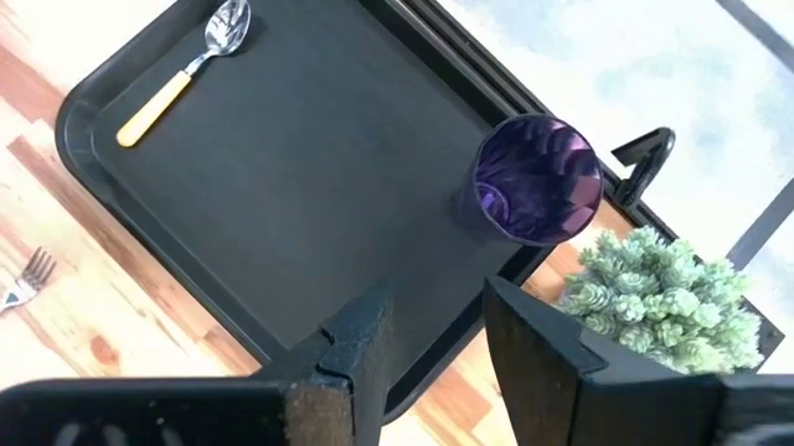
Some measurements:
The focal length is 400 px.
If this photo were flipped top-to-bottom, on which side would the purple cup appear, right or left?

right

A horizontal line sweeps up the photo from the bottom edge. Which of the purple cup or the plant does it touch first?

the plant

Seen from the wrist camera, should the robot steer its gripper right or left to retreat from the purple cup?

left

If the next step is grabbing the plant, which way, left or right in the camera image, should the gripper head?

right

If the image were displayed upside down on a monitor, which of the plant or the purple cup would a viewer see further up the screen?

the plant

